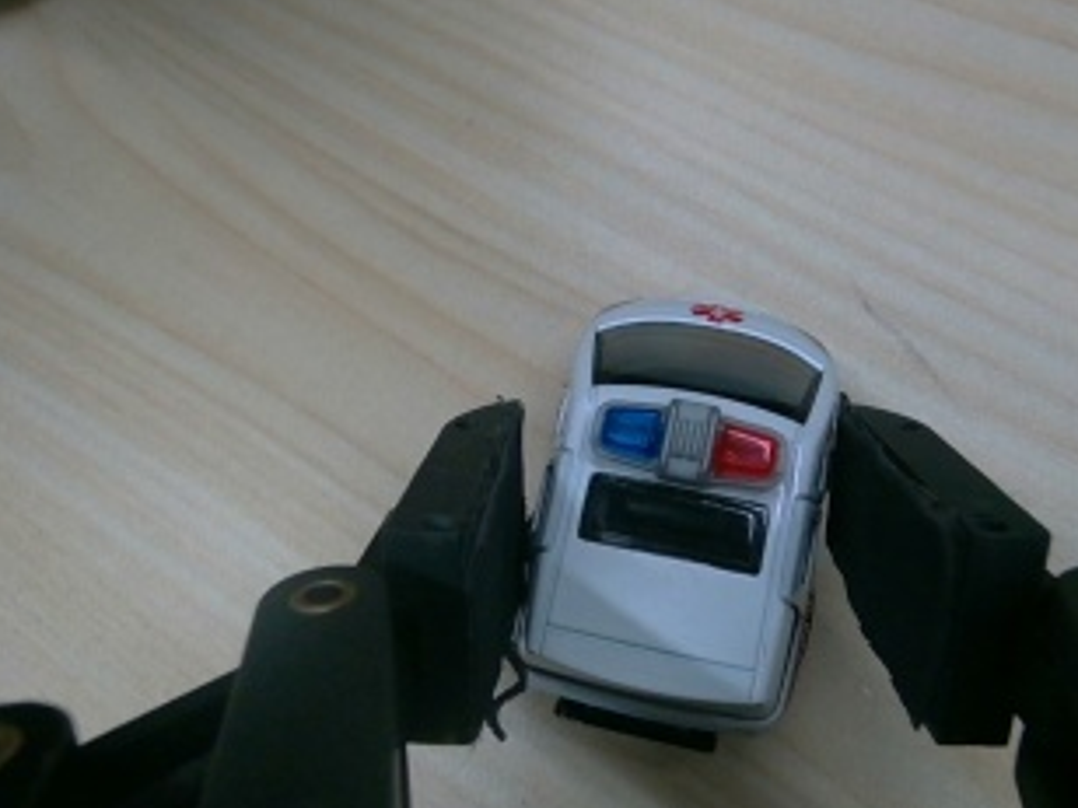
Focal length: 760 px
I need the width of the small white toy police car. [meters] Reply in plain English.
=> 0.031 m wide.
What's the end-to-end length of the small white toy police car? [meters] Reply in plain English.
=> Around 0.051 m long.
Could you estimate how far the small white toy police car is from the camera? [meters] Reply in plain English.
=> 0.083 m, roughly.
